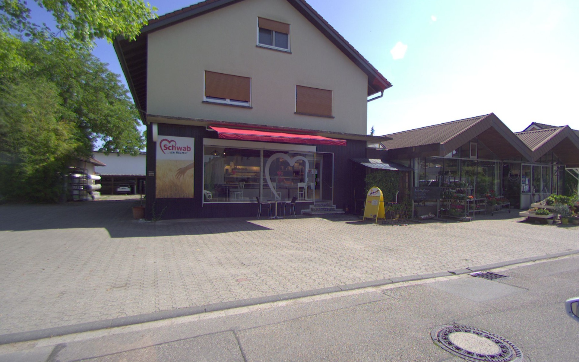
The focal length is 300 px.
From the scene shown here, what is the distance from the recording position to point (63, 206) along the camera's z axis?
50.2ft

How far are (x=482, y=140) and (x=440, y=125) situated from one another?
2.49 metres

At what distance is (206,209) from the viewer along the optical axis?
1192 cm

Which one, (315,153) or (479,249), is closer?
(479,249)

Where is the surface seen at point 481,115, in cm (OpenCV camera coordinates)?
(868, -296, 1358)

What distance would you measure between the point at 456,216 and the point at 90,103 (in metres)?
30.5

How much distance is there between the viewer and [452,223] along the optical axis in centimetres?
1140

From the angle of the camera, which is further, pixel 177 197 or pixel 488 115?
pixel 488 115

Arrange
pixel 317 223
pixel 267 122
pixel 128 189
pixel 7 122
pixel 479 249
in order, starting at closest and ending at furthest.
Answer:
pixel 479 249 → pixel 317 223 → pixel 267 122 → pixel 7 122 → pixel 128 189

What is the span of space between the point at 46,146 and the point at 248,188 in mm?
11277

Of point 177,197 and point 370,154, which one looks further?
point 370,154

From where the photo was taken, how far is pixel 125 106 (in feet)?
109

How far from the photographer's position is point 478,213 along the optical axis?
48.8 feet

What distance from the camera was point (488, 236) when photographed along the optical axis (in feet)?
29.7

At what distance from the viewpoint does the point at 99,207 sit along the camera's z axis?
1487 cm

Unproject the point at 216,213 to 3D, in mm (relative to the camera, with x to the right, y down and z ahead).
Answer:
(-3062, 1187, 12020)

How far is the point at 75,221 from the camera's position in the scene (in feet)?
35.9

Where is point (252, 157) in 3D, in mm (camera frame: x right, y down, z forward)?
(-2355, -1520, 17911)

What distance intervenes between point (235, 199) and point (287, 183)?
9.51 ft

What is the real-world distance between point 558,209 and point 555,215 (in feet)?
0.98

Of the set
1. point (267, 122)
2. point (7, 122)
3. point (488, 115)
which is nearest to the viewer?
point (267, 122)

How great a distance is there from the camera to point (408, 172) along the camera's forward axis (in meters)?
14.1

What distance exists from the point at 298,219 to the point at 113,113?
83.6ft
